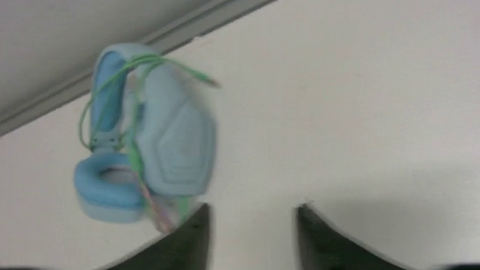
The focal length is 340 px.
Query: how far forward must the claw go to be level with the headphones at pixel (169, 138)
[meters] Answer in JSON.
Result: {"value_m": 0.171}
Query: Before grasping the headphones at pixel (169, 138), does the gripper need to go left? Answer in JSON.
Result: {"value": true}
